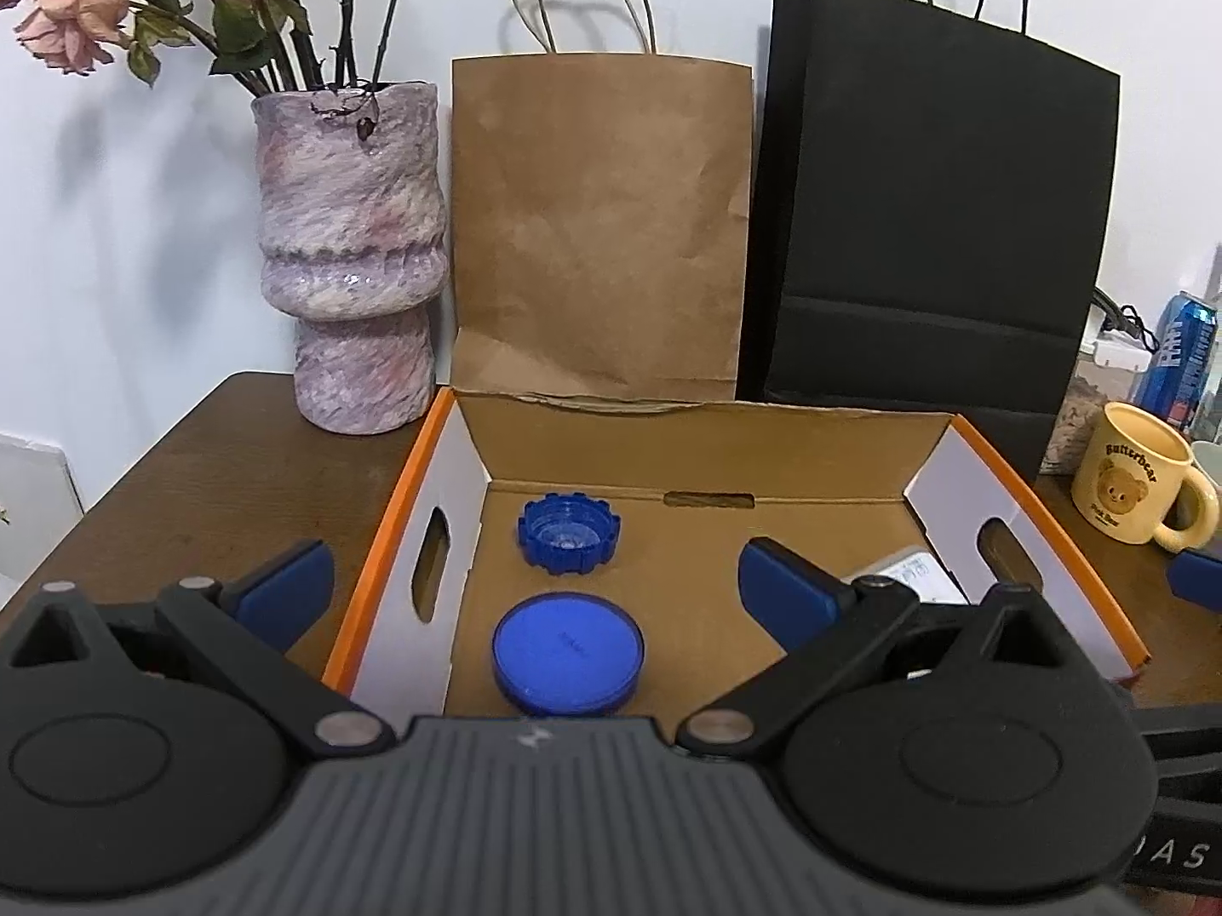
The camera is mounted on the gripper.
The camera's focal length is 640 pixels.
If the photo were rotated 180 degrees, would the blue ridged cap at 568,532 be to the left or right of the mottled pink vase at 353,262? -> Left
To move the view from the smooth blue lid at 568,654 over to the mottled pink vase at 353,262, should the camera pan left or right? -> Left
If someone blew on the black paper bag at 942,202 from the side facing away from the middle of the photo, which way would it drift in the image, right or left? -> Left
